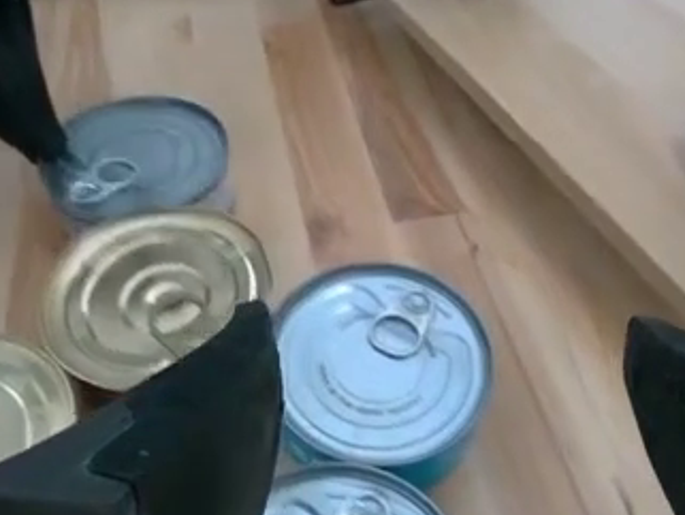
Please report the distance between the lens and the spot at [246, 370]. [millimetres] 87 mm.
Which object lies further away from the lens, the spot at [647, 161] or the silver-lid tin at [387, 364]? The spot at [647, 161].
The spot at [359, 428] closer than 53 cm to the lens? Yep.
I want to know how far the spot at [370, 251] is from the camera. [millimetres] 334 mm.
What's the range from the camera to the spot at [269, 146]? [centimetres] 38.1 cm.
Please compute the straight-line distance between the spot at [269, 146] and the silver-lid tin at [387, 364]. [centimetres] 16.6 cm.
